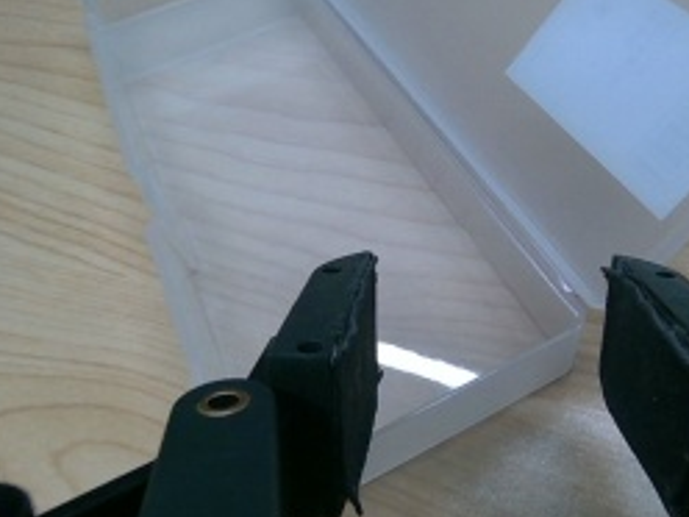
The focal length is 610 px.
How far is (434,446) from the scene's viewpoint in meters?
0.120

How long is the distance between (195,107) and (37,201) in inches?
2.13

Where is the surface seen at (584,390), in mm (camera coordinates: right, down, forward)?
(49, 27, 117)

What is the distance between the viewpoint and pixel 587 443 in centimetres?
11.3

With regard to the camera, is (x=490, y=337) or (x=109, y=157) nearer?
(x=490, y=337)

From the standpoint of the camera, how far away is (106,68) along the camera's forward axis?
0.711 feet

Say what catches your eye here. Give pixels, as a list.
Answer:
- white label [651,81]
- opened clear plastic box [409,201]

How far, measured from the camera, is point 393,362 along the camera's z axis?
0.427 feet

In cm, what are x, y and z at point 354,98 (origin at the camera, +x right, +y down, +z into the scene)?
(0.4, -4.9, 19.0)

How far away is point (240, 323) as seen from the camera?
0.145 metres

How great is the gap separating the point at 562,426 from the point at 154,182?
13.2 centimetres

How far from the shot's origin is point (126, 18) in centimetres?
23.4

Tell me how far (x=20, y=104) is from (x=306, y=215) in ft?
0.413

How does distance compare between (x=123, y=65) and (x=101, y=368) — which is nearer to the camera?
(x=101, y=368)

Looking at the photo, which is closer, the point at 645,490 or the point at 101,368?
the point at 645,490

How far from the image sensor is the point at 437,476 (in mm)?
117

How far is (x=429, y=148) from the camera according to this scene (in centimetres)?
15.9

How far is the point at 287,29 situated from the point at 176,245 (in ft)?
0.312
